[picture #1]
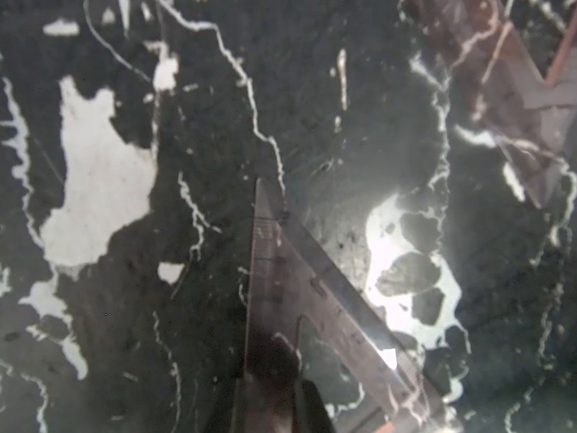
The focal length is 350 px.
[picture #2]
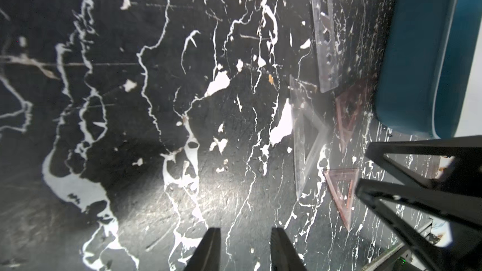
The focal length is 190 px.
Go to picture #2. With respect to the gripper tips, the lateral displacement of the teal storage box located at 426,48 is 20.7 cm to the right.
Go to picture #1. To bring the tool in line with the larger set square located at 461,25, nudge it right.
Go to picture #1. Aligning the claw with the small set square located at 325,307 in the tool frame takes 1.4 cm to the right and 2.2 cm up.
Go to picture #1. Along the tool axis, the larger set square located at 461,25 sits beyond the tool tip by 2.7 cm.
